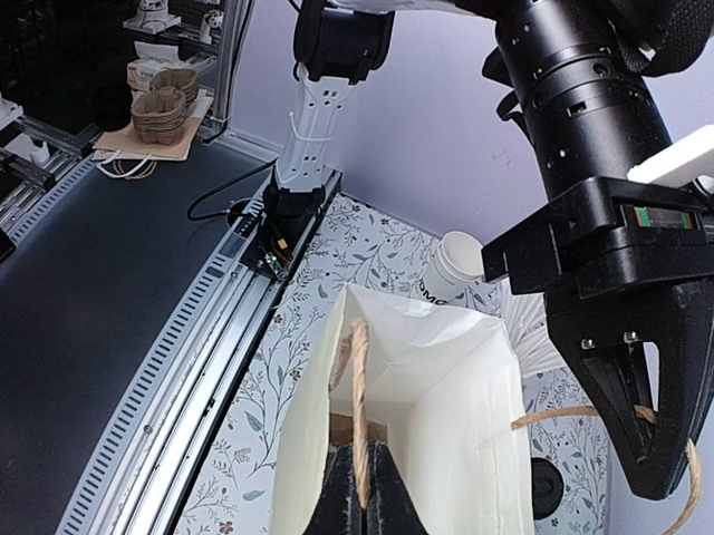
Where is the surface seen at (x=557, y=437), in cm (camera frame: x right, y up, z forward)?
(36.5, -31.8, 58.6)

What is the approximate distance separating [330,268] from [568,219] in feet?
1.913

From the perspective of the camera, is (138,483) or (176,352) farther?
(176,352)

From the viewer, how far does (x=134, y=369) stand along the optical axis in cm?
45.0

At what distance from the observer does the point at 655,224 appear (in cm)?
7.4

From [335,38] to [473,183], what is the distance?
0.484m

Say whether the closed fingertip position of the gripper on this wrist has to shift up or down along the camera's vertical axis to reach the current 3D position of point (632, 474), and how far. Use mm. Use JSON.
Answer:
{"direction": "down", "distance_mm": 21}

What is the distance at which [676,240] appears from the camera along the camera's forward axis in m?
0.075

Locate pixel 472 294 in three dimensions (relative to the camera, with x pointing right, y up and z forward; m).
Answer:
(0.222, -0.058, 0.720)

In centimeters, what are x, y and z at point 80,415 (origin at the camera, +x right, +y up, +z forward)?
(-37.0, -20.0, 38.5)

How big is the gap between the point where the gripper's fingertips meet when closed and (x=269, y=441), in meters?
0.426

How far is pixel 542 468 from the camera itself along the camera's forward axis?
16.30 inches

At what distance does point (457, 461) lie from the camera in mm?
273

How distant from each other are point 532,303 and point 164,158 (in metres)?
0.712

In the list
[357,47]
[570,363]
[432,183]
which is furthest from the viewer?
[432,183]

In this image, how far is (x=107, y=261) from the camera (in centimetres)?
52.6

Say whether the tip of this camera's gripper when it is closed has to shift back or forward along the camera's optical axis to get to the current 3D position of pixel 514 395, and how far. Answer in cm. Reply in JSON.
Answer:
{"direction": "forward", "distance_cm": 14.3}

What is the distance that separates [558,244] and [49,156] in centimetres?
89.9

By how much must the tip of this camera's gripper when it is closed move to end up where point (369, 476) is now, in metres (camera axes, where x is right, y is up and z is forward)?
(0.001, 0.004, -0.015)

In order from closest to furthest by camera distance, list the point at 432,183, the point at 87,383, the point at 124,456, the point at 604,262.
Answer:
the point at 604,262 < the point at 124,456 < the point at 87,383 < the point at 432,183

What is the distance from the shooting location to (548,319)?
13.0 centimetres

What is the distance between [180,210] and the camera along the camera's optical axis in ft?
2.059

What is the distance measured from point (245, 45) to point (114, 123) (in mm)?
332

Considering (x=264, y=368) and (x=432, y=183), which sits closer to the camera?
(x=264, y=368)

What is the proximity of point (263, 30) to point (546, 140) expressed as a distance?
2.203 ft

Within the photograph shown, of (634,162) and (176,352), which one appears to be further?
(176,352)

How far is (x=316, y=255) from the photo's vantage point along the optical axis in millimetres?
664
